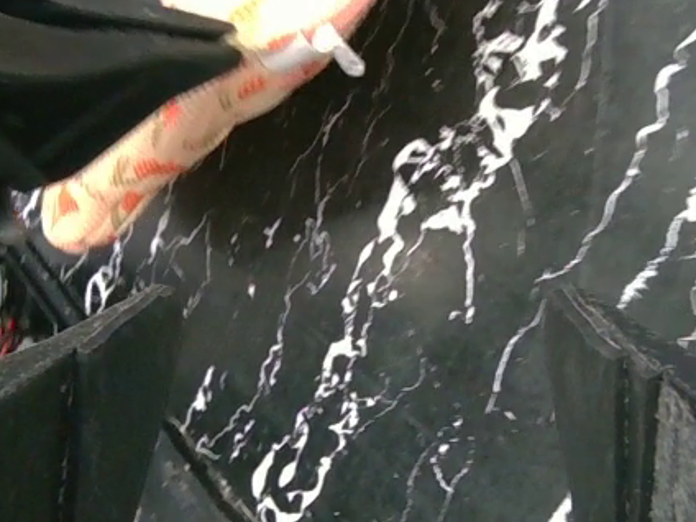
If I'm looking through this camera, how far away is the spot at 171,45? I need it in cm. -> 22.9 cm
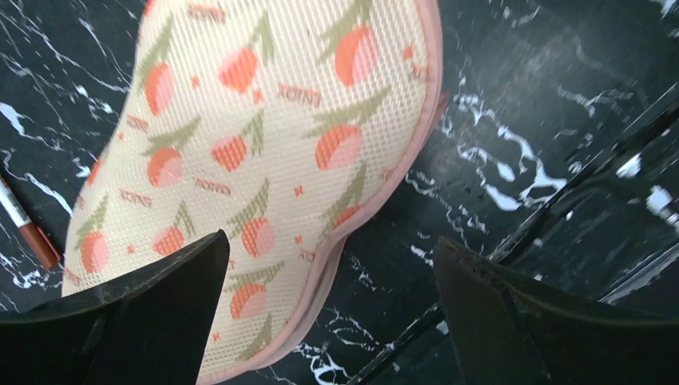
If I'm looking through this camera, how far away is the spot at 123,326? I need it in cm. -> 7.5 cm
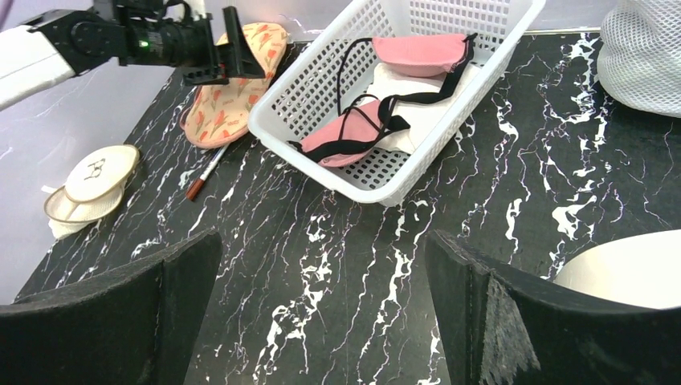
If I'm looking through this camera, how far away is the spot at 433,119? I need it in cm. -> 45.6 cm
